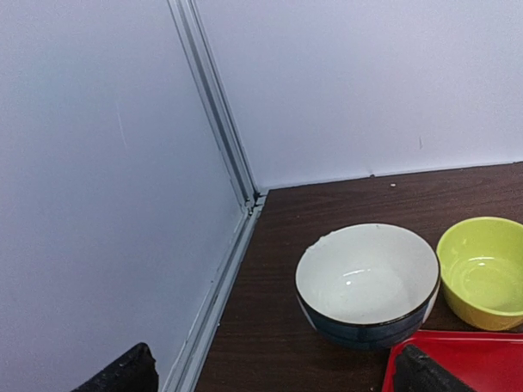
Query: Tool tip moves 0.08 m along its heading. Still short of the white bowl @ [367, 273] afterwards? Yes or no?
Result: yes
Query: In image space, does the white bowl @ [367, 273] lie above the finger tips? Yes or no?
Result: yes
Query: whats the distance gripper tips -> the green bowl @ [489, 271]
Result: 0.249 m
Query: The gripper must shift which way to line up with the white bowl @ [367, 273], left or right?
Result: right
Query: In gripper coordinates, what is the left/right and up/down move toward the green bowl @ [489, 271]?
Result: right: 0.209 m, then down: 0.056 m
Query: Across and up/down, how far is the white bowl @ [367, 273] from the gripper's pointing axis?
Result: right: 0.084 m, then down: 0.065 m
